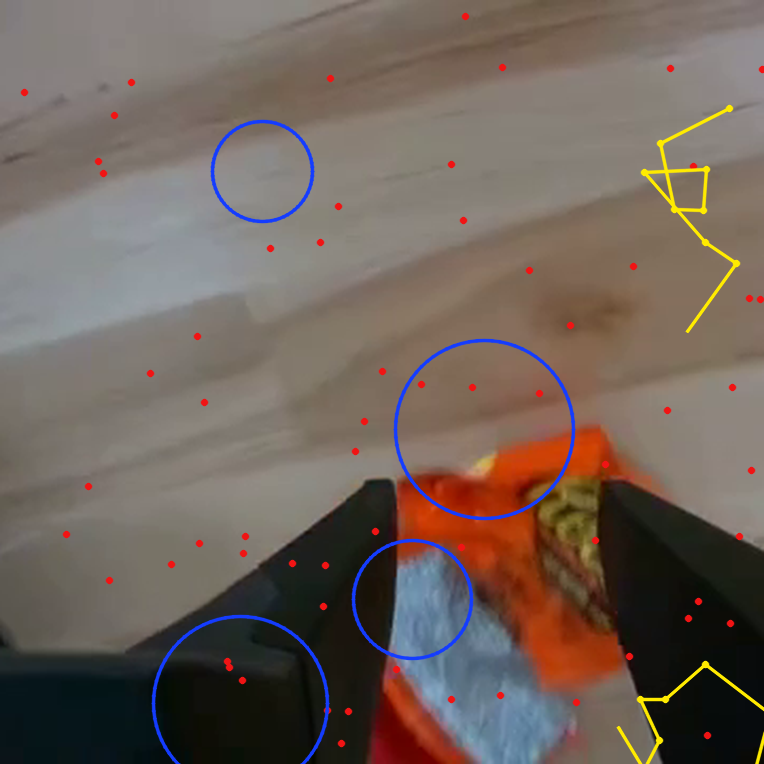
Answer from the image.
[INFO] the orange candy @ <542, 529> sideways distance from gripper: 0.5 inches to the right
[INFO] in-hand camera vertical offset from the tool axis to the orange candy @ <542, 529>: 0.9 inches down
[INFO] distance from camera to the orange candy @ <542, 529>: 5.7 inches
